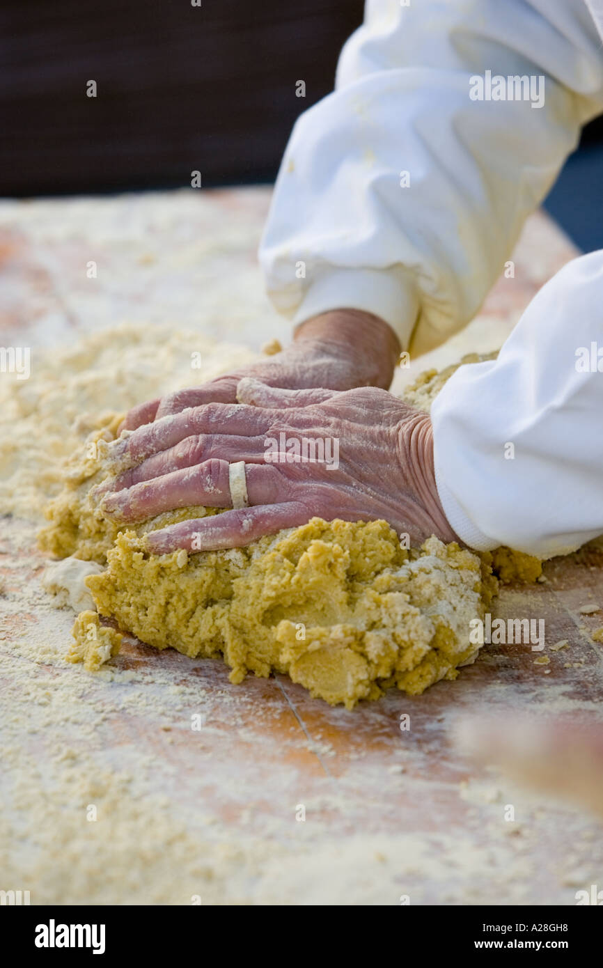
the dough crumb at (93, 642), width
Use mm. about 32 millimeters
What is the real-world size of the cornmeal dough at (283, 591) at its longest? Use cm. about 25.5 centimeters
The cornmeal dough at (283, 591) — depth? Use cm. about 73.9 centimeters
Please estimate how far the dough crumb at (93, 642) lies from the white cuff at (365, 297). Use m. about 0.307 meters
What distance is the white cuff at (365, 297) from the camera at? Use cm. about 93.6 centimeters
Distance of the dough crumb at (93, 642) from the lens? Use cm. about 76.2 centimeters
